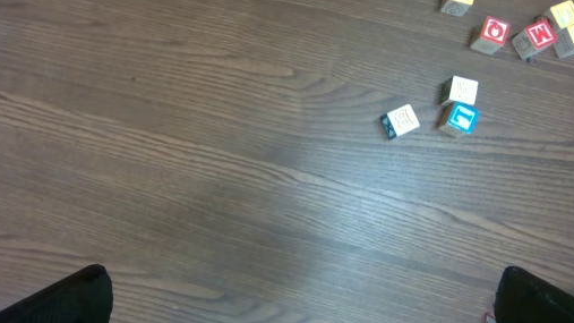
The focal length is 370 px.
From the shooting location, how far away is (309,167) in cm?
45.0

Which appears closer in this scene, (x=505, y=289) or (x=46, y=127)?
(x=505, y=289)

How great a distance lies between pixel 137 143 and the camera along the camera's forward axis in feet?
1.502

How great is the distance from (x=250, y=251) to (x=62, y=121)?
0.284 metres

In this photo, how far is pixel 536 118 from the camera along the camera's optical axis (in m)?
0.450

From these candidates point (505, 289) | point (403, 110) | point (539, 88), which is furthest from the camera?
point (539, 88)

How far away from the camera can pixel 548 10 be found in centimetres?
43.9

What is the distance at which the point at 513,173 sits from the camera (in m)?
0.443

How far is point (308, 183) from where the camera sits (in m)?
0.447

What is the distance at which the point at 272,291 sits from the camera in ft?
1.422

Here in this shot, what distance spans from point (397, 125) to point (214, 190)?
0.758ft

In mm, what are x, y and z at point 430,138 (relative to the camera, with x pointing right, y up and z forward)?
(178, 28, 450)

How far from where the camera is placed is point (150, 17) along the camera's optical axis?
0.478 m

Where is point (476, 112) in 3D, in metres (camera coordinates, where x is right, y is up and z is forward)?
(0.221, 0.057, 0.422)

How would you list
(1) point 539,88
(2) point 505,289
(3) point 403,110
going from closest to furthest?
(2) point 505,289, (3) point 403,110, (1) point 539,88

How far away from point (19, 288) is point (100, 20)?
34.2 centimetres

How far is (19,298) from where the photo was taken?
0.439 metres

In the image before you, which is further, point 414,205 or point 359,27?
point 359,27

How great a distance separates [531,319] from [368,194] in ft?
1.209

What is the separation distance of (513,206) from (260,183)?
309 mm

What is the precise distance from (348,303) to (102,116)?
0.376 metres

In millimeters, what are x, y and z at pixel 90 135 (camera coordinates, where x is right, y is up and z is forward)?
(-244, 32, 460)
